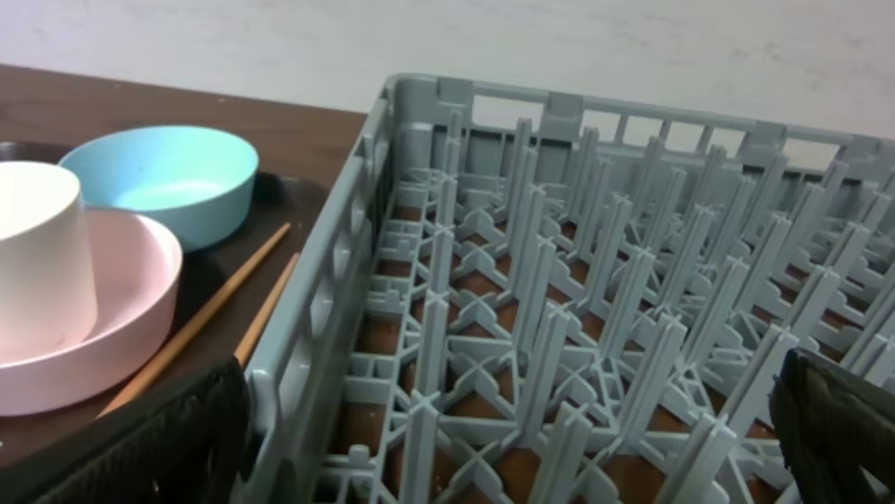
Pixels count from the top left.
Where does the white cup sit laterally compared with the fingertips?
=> 207 millimeters to the left
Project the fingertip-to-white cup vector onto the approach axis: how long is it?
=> About 123 millimeters
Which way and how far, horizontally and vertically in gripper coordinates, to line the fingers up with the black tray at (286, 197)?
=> 173 millimeters to the left, 101 millimeters down
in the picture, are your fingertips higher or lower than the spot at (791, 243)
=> Lower
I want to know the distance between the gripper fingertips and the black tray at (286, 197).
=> About 375 millimeters
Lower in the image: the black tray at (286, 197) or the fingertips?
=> The fingertips
